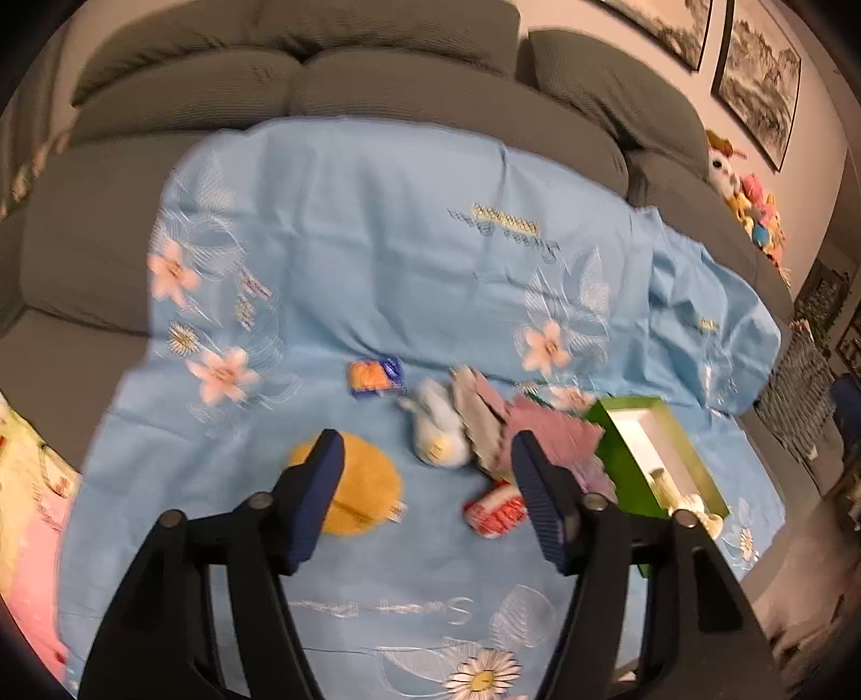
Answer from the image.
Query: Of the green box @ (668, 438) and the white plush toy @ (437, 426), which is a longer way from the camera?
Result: The farther one is the green box.
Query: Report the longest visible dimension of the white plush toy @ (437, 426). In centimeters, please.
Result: It comes to about 11 centimeters.
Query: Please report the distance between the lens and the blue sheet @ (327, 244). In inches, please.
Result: Maybe 16 inches.
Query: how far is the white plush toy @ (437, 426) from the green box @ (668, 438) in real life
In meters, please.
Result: 0.45 meters
